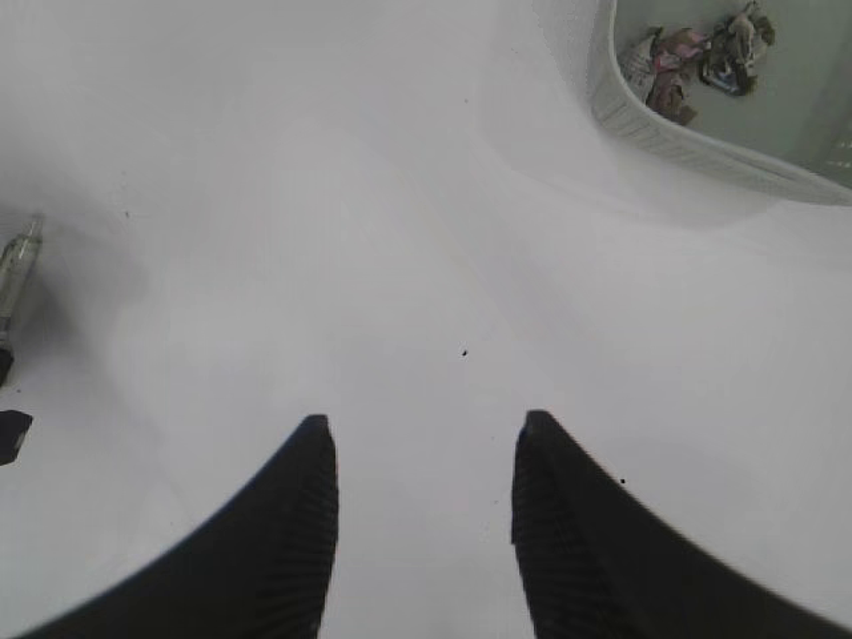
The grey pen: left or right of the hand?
left
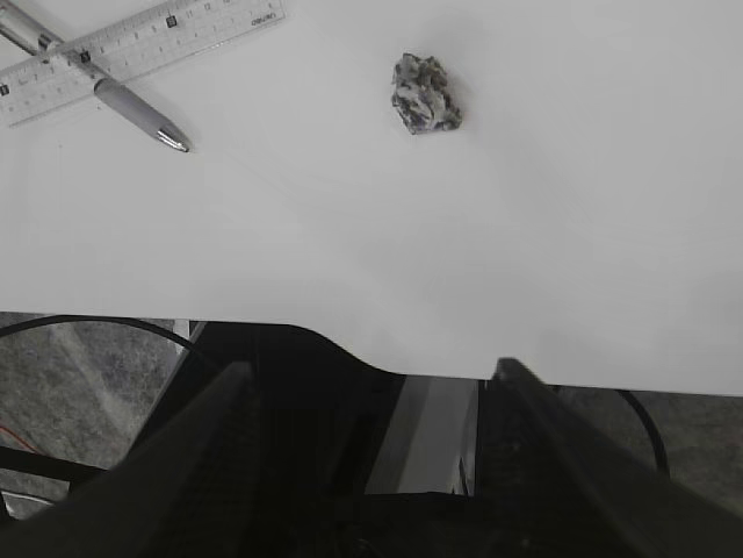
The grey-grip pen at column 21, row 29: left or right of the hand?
left
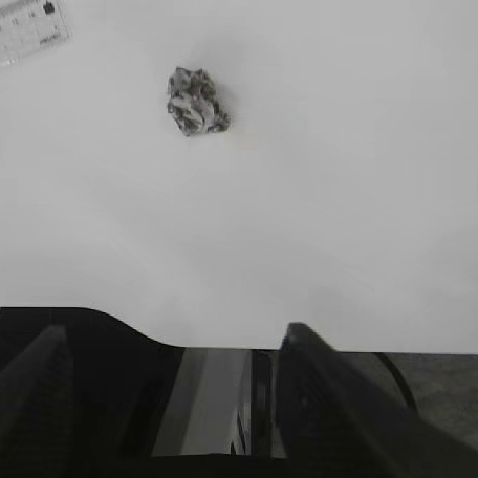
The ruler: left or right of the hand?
left
